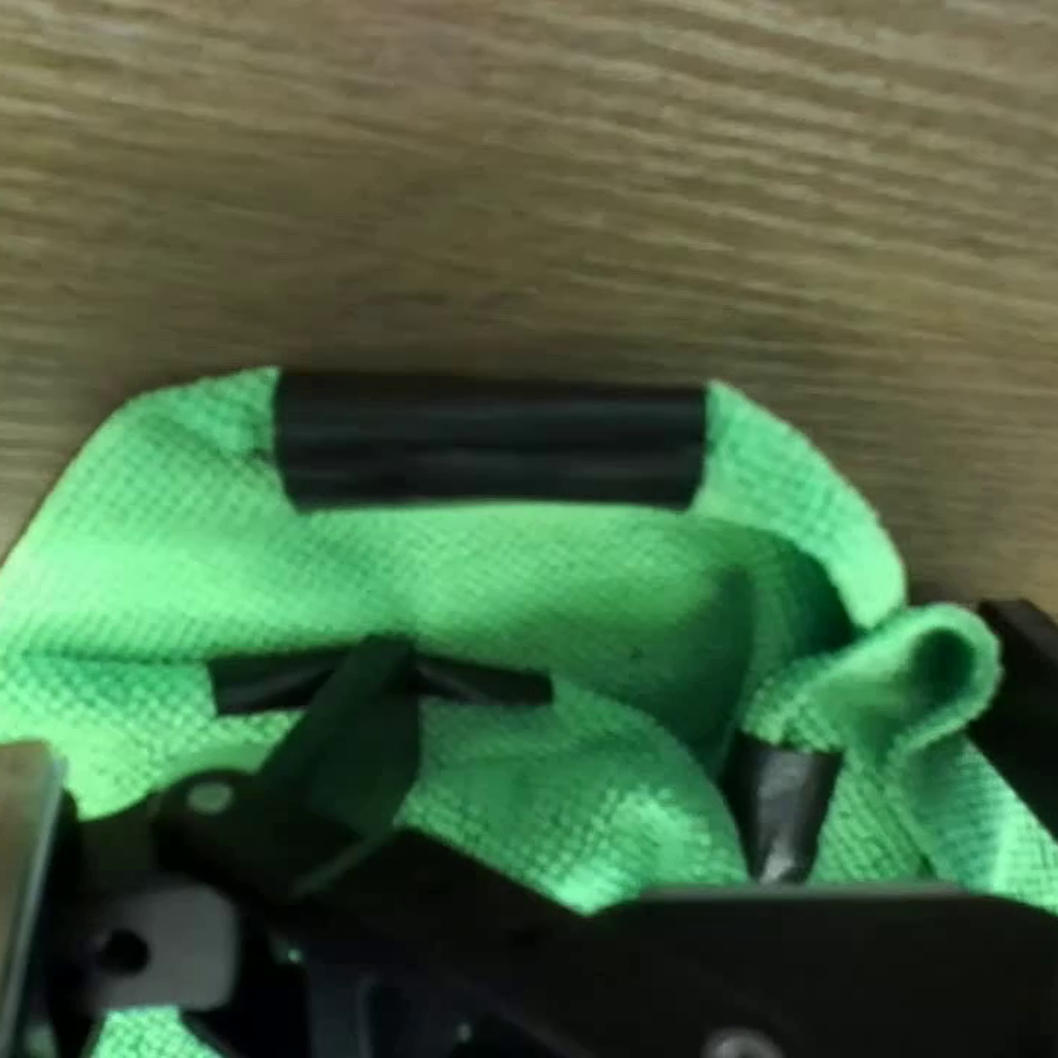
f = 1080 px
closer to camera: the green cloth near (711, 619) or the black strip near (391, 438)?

It looks like the black strip is nearer.

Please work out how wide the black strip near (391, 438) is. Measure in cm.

Probably around 1.4cm.

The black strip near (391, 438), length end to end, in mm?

Estimated 50mm.

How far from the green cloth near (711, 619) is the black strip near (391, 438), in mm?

Just about 54mm.

